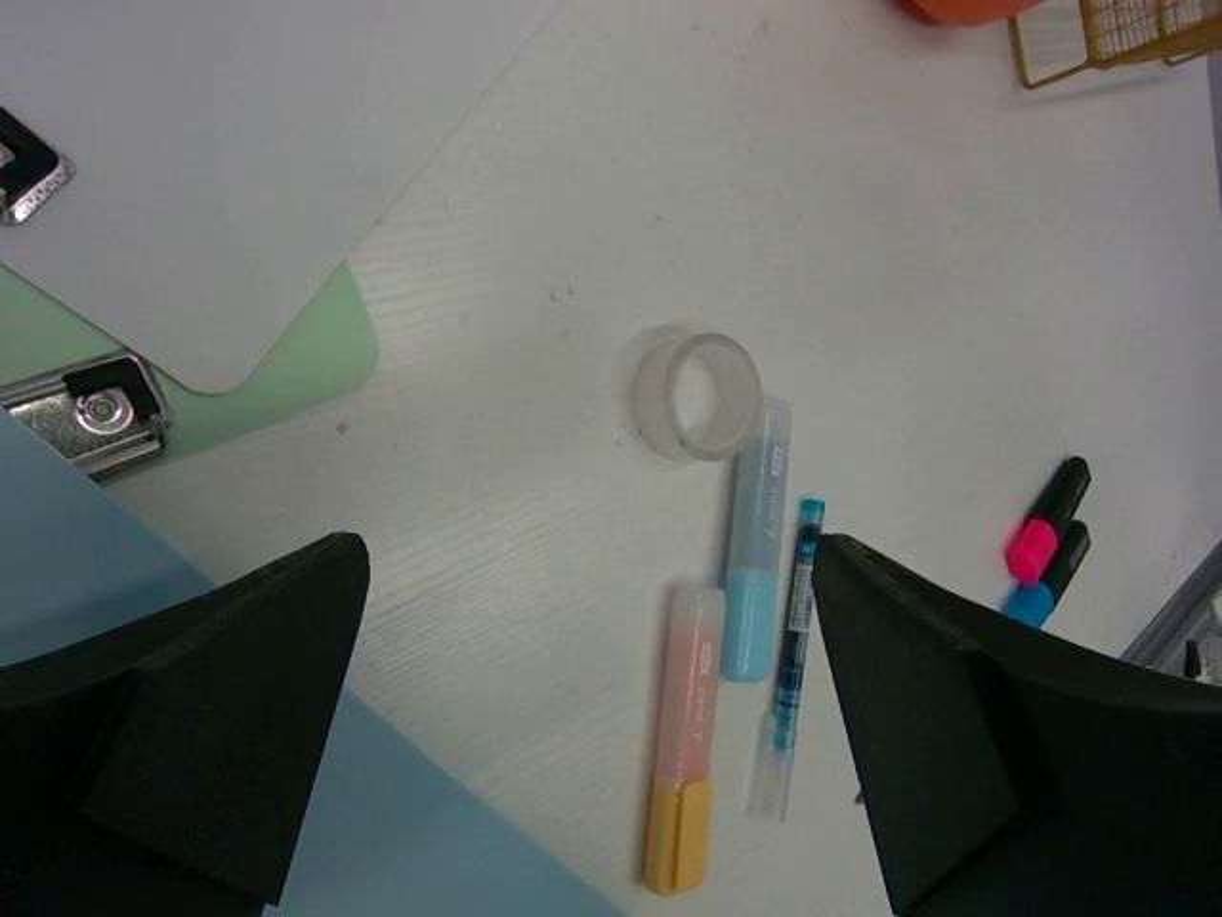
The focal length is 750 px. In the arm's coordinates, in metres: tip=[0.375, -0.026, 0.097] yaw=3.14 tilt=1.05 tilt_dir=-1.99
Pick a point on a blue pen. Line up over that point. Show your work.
Blue pen: pixel (774, 768)
Spot straight below the gripper: (408, 529)
Error right in the image ~ 0.169 m
Error up in the image ~ -0.114 m
Image right, in the arm's axes = (cos(yaw), sin(yaw)) = (cos(3.14), sin(3.14)) = (-1.000, 0.002)
Image up, in the arm's axes = (-sin(yaw), cos(yaw)) = (-0.002, -1.000)
Move = error right * image right + error up * image up = 0.169 * (-1.000, 0.002) + (-0.114) * (-0.002, -1.000) = (-0.169, 0.114) m
Target = tip + move = (0.375, -0.026) + (-0.169, 0.114) = (0.206, 0.088) m
Distance to move = sqrt((-0.169)**2 + 0.114**2) = 0.204 m
Lined up before the move (within 0.02 m)? 0.204 >= 0.02, so no
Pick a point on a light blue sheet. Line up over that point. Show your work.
Light blue sheet: pixel (396, 841)
Spot straight below the gripper: (408, 529)
Error right in the image ~ -0.007 m
Error up in the image ~ -0.093 m
Image right, in the arm's axes = (cos(yaw), sin(yaw)) = (cos(3.14), sin(3.14)) = (-1.000, 0.002)
Image up, in the arm's axes = (-sin(yaw), cos(yaw)) = (-0.002, -1.000)
Move = error right * image right + error up * image up = -0.007 * (-1.000, 0.002) + (-0.093) * (-0.002, -1.000) = (0.007, 0.093) m
Target = tip + move = (0.375, -0.026) + (0.007, 0.093) = (0.382, 0.067) m
Distance to move = sqrt(0.007**2 + 0.093**2) = 0.093 m
Lined up before the move (within 0.02 m)? 0.093 >= 0.02, so no
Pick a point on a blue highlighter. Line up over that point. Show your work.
Blue highlighter: pixel (1033, 602)
Spot straight below the gripper: (408, 529)
Error right in the image ~ 0.382 m
Error up in the image ~ -0.058 m
Image right, in the arm's axes = (cos(yaw), sin(yaw)) = (cos(3.14), sin(3.14)) = (-1.000, 0.002)
Image up, in the arm's axes = (-sin(yaw), cos(yaw)) = (-0.002, -1.000)
Move = error right * image right + error up * image up = 0.382 * (-1.000, 0.002) + (-0.058) * (-0.002, -1.000) = (-0.382, 0.059) m
Target = tip + move = (0.375, -0.026) + (-0.382, 0.059) = (-0.007, 0.033) m
Distance to move = sqrt((-0.382)**2 + 0.059**2) = 0.387 m
Lined up before the move (within 0.02 m)? 0.387 >= 0.02, so no
